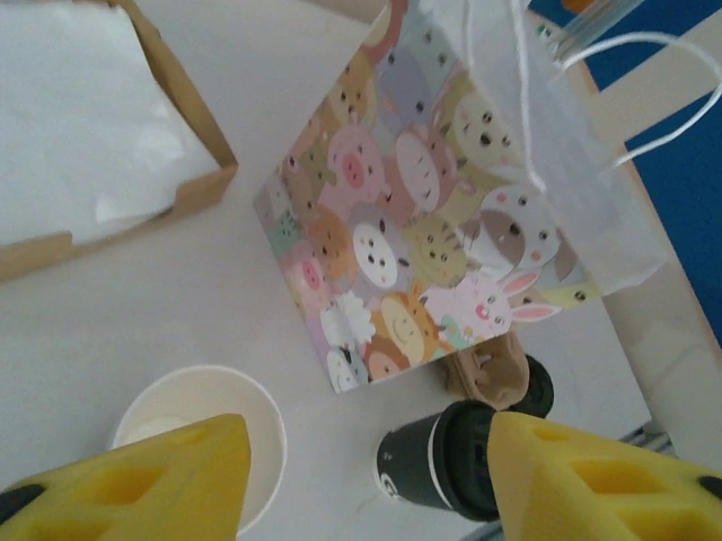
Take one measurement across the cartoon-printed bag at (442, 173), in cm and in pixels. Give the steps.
Real span ≈ 28.5 cm
Endpoints: (272, 247), (585, 111)
Span in pixels = √((585 - 272)² + (247 - 111)²) = 341 px
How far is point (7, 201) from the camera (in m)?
0.303
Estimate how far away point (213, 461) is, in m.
0.074
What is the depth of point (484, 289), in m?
0.266
